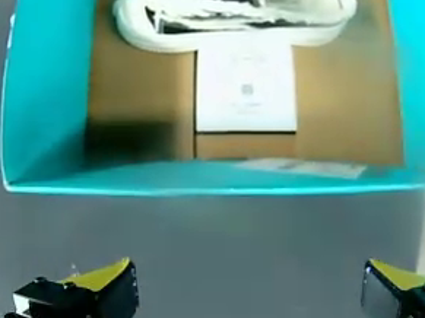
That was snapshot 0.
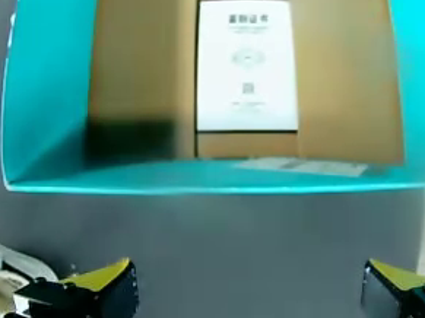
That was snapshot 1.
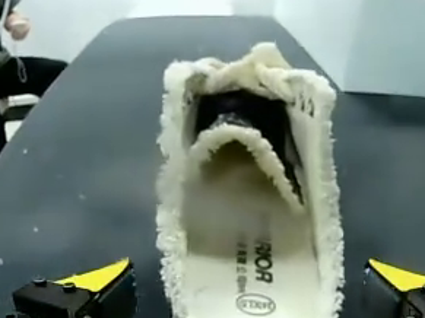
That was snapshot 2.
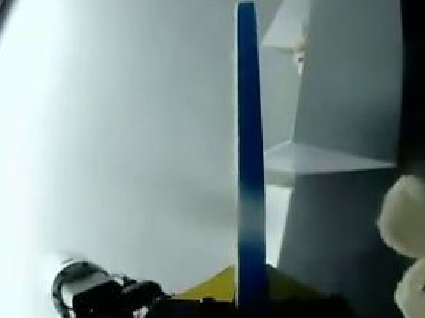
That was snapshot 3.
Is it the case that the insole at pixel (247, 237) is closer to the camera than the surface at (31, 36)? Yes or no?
yes
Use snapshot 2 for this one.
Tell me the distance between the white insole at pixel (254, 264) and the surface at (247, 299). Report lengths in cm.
1.8 centimetres
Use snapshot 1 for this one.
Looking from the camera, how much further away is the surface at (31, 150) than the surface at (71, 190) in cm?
4.5 centimetres
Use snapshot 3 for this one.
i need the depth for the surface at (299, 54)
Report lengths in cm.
54.8 centimetres
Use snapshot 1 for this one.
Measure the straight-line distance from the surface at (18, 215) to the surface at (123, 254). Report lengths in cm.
18.0 centimetres
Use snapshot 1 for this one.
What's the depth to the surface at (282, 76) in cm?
33.9 centimetres
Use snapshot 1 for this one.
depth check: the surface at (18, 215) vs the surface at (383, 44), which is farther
the surface at (18, 215)
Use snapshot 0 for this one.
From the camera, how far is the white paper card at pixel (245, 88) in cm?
34.7 centimetres
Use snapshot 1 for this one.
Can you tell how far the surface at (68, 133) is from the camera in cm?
31.7 centimetres
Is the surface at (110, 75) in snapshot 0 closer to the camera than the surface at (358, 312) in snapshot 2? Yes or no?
no
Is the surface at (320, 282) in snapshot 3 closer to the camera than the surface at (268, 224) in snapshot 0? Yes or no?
no
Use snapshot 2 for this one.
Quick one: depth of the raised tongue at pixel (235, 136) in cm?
14.2 centimetres
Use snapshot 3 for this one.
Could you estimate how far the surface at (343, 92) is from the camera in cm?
32.5 centimetres
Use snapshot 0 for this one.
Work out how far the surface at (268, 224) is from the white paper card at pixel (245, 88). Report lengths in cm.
15.8 centimetres
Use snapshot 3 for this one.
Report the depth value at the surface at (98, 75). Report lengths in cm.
155.2 centimetres
